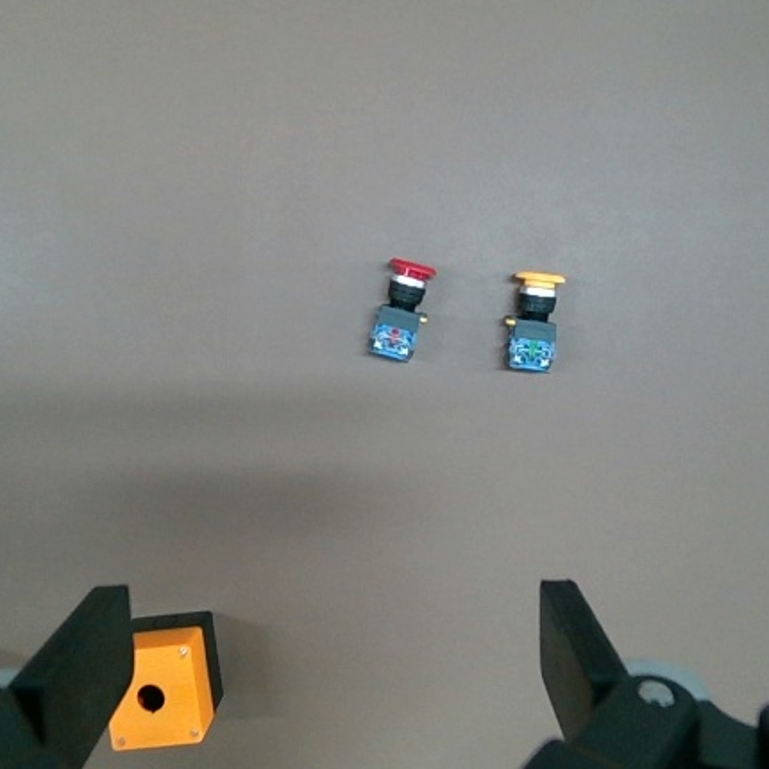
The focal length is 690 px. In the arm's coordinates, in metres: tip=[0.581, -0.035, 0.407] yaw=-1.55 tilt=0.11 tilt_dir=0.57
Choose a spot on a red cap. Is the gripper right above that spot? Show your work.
Red cap: pixel (410, 269)
Going straight down, the gripper lands at: (393, 405)
Error right in the picture ≈ 0.015 m
Error up in the picture ≈ 0.108 m
Picture right, in the arm's axes = (cos(yaw), sin(yaw)) = (cos(-1.55), sin(-1.55)) = (0.021, -1.000)
Picture up, in the arm's axes = (-sin(yaw), cos(yaw)) = (1.000, 0.021)
Move = error right * picture right + error up * picture up = 0.015 * (0.021, -1.000) + 0.108 * (1.000, 0.021) = (0.108, -0.013) m
New position = tip + move = (0.581, -0.035) + (0.108, -0.013) = (0.689, -0.048) m
Length of the move = sqrt(0.108^2 + (-0.013)^2) = 0.109 m
Lined up (within 0.02 m)? 0.109 >= 0.02, so no
